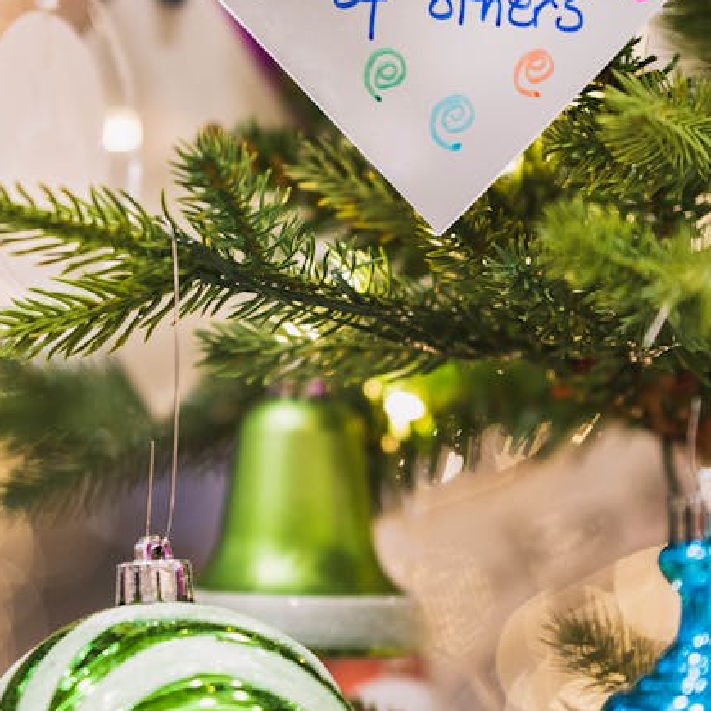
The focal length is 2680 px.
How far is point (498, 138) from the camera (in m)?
0.518
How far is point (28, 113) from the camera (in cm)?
64.8
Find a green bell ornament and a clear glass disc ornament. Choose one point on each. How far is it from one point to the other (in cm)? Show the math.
Green bell ornament: pixel (315, 551), depth ≈ 64.8 cm
Clear glass disc ornament: pixel (43, 92), depth ≈ 64.9 cm
Difference in the image plane ≈ 12.9 cm
Depth difference = 64.9 − 64.8 = 0.1 cm
Straight-line distance = √(difference in the image plane² + depth difference²) = √(12.9² + 0.1²) = 12.9 cm
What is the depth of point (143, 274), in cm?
51.7
